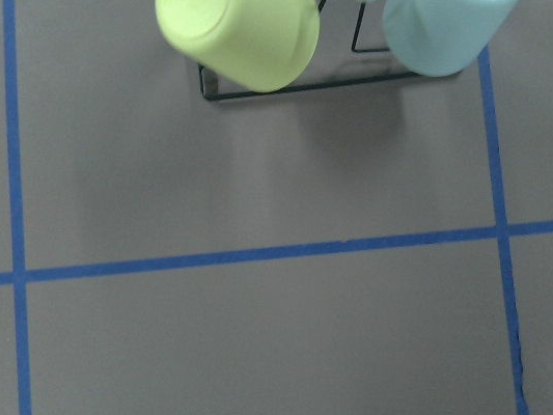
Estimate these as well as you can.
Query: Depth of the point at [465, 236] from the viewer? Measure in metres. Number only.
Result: 0.402
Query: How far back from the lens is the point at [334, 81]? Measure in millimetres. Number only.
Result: 408
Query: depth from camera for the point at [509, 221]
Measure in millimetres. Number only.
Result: 402
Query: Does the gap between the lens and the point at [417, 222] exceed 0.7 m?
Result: no
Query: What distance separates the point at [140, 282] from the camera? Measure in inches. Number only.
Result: 16.1
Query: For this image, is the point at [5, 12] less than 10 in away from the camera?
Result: no
